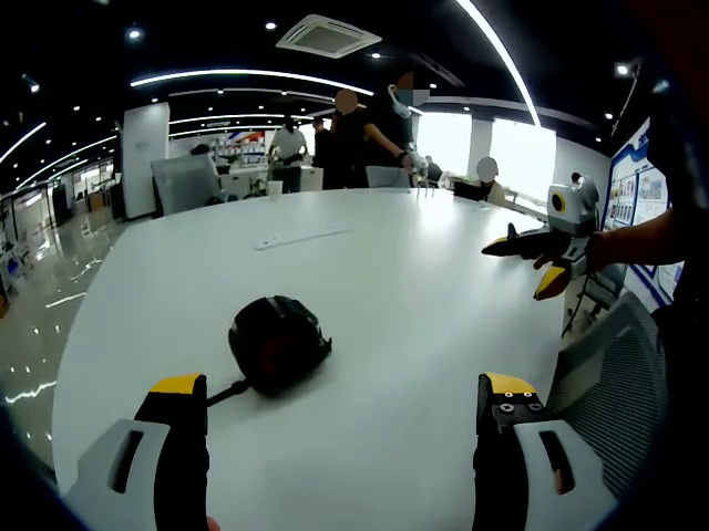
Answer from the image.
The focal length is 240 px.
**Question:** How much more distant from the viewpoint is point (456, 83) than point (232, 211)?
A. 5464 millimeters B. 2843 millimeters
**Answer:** B

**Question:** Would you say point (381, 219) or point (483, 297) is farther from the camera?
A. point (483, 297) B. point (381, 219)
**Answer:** B

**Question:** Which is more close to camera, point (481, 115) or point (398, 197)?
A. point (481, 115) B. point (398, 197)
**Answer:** B

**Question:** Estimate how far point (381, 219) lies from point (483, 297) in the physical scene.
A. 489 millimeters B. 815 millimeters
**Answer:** A

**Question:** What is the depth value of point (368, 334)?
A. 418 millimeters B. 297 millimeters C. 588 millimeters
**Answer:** B

